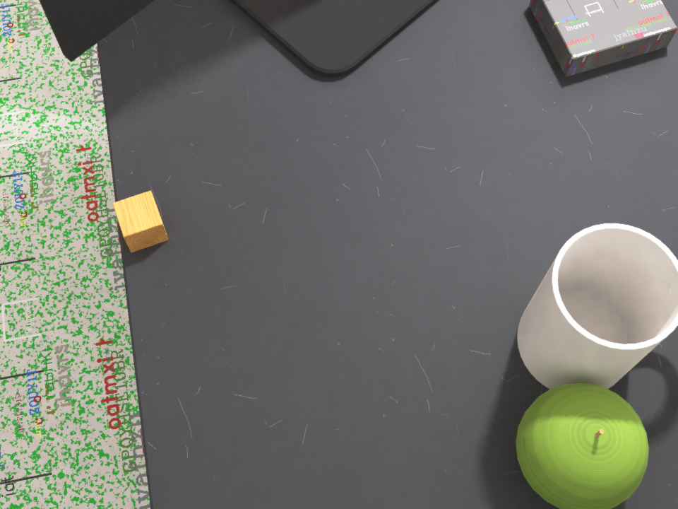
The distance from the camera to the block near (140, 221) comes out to 64.9 cm.
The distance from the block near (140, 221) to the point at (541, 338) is 28.3 cm.
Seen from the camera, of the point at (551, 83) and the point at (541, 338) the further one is the point at (551, 83).
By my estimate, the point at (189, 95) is 72.2 cm from the camera.
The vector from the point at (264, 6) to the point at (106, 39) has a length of 12.8 cm.
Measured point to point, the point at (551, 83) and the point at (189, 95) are 28.2 cm apart.
